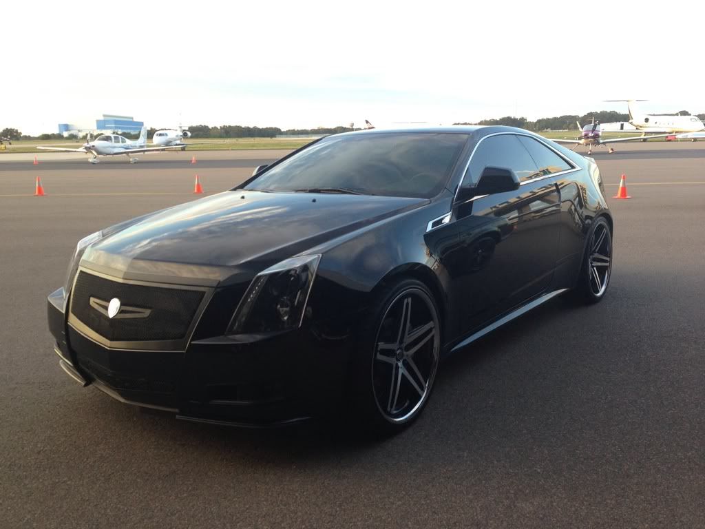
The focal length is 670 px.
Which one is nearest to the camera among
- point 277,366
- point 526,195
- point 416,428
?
point 277,366

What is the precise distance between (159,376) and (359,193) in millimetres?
1785

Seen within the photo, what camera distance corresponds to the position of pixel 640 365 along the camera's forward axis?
441cm

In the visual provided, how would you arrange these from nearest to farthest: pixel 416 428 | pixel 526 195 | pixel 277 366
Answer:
pixel 277 366
pixel 416 428
pixel 526 195

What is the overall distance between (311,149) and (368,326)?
2411mm

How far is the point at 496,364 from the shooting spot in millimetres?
4473

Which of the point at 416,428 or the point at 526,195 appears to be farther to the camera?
the point at 526,195

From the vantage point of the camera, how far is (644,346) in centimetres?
479

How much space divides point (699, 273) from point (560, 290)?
2640 mm

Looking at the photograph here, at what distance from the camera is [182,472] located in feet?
10.1

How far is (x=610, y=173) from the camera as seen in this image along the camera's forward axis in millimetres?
23547

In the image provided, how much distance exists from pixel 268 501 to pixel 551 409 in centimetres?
172

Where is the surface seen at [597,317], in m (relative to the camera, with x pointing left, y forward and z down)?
(-2.02, 5.55, 0.44)

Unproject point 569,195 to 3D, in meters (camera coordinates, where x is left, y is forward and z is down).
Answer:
(-1.72, 5.34, -0.55)

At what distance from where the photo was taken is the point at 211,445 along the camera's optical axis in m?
3.34

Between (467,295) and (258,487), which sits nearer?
(258,487)

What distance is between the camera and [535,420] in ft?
11.8

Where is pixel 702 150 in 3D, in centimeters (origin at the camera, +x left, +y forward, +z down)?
(-2230, 4294, -726)

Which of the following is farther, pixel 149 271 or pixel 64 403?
pixel 64 403

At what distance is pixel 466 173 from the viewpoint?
4238 millimetres

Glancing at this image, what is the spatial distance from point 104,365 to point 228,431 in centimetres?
75

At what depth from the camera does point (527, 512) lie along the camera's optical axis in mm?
2713

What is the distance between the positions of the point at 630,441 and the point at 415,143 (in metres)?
2.34
